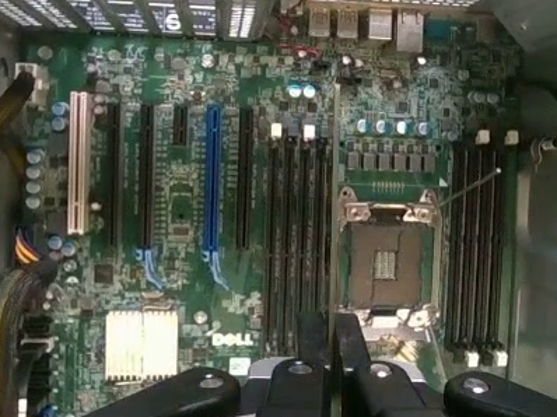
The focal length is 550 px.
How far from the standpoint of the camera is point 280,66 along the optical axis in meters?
0.352

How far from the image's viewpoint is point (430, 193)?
14.62 inches

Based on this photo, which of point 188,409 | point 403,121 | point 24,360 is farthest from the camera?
point 403,121

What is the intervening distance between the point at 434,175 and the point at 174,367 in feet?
0.698

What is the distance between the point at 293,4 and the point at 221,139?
9.5 cm

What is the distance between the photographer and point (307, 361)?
0.120 metres

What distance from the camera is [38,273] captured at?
286 millimetres

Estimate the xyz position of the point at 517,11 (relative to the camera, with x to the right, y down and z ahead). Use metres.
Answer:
(0.128, -0.105, 0.287)

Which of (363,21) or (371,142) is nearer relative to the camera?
(363,21)

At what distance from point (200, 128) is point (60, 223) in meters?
0.105

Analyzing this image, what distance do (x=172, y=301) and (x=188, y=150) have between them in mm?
98

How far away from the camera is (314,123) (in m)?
0.355

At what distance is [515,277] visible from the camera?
1.253 feet

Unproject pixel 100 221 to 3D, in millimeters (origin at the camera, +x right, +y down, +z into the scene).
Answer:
(-113, 8, 350)

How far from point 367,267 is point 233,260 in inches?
3.53

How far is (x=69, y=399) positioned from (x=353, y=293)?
19.6cm

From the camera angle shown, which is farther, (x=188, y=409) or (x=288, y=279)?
(x=288, y=279)

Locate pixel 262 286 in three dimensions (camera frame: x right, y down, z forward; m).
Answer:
(-0.010, 0.050, 0.365)

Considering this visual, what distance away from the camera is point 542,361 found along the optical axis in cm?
35.6

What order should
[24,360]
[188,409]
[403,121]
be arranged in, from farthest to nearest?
1. [403,121]
2. [24,360]
3. [188,409]

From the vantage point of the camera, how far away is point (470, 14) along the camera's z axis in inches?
13.92

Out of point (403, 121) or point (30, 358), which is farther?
point (403, 121)

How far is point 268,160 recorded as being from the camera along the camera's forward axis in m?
0.356
